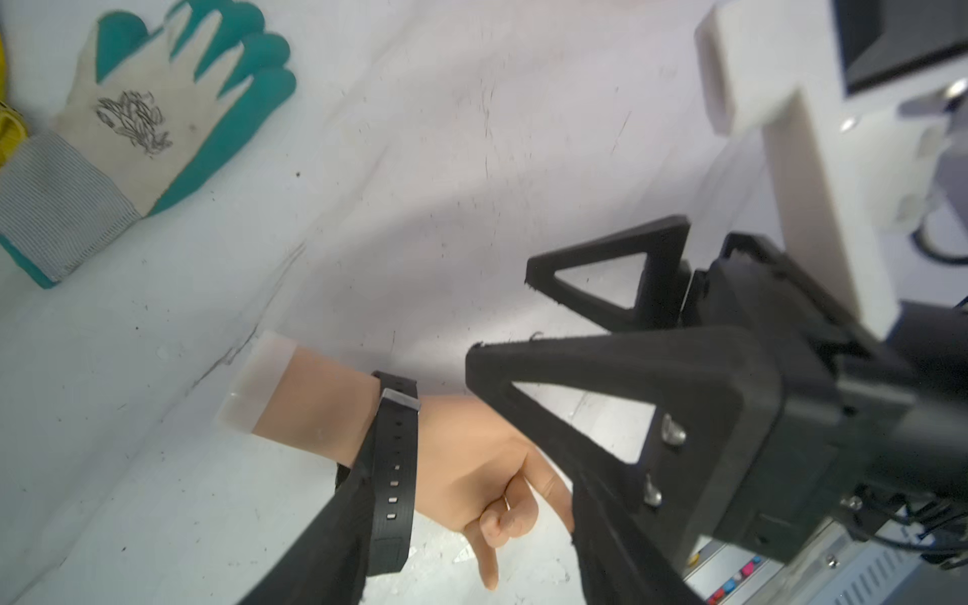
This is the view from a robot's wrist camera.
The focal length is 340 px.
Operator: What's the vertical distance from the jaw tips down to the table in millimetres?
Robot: 163
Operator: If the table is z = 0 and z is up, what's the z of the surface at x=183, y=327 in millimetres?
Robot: 0
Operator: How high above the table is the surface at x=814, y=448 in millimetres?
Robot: 202
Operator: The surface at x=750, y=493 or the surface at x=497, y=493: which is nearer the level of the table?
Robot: surface at x=497, y=493
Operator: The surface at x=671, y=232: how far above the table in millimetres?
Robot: 133
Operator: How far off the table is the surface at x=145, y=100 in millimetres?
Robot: 19
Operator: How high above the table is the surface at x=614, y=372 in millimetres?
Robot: 183
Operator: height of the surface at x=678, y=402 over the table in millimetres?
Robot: 193
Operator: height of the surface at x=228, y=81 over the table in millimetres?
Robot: 23
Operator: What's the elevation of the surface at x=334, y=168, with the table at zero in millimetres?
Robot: 0
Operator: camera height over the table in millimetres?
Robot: 264
